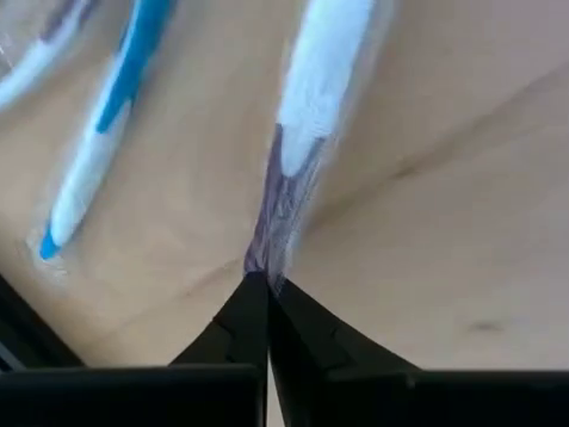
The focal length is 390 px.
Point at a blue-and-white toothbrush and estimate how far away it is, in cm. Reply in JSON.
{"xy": [141, 41], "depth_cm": 10.7}
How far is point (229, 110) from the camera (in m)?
0.113
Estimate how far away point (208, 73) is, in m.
0.110
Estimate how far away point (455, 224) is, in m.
0.111
